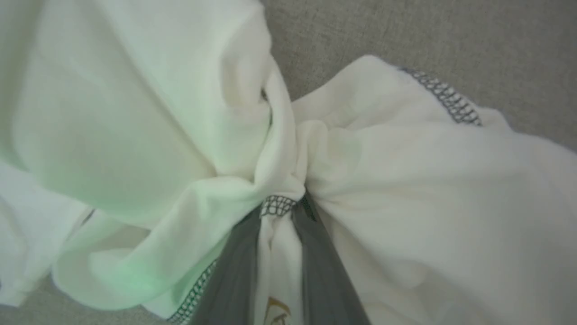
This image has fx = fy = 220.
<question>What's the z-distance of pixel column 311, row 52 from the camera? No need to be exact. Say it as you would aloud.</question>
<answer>Ten centimetres</answer>
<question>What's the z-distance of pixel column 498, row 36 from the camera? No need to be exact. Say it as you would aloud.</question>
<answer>Eleven centimetres</answer>
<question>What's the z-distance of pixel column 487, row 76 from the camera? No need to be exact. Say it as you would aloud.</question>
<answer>Eleven centimetres</answer>
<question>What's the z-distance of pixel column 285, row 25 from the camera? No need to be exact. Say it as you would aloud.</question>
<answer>Ten centimetres</answer>
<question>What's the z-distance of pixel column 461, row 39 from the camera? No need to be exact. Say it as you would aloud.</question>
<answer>Eleven centimetres</answer>
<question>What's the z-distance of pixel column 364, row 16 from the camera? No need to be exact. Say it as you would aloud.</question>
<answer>Eleven centimetres</answer>
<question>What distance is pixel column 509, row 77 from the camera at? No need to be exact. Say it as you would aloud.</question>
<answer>Eleven centimetres</answer>
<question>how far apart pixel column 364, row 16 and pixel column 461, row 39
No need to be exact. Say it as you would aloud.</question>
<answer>Five centimetres</answer>
